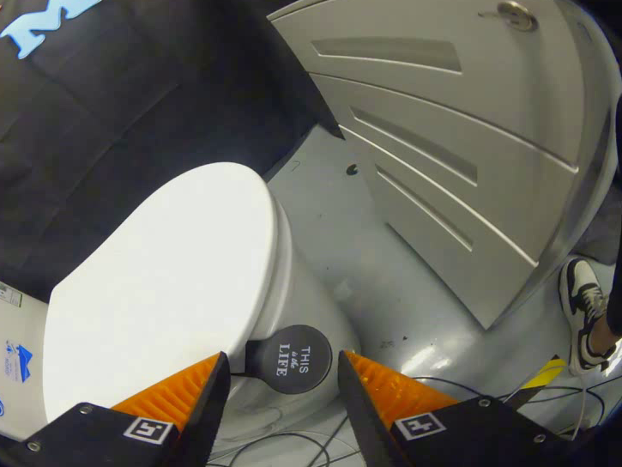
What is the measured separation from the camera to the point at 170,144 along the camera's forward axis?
0.829 metres

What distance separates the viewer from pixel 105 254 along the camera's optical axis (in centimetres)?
31.3

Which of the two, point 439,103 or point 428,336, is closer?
point 439,103

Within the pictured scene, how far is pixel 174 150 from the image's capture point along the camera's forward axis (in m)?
0.850

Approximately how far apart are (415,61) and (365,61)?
2.85 inches

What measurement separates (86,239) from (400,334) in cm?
104.2

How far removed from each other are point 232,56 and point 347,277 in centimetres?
92.5

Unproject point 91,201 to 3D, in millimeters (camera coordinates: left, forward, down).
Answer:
(739, 738, -133)

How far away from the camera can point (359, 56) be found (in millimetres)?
219

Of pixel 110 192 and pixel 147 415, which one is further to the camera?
pixel 110 192

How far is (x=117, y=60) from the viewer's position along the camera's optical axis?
556mm

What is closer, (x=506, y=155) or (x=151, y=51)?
(x=506, y=155)

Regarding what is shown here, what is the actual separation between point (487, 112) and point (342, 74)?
19.9cm

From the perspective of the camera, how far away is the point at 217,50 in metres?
0.740

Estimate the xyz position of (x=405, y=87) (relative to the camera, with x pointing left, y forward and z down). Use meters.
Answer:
(-0.086, 0.207, -0.147)

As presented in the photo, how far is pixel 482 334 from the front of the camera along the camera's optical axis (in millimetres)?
403

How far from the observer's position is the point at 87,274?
307 mm
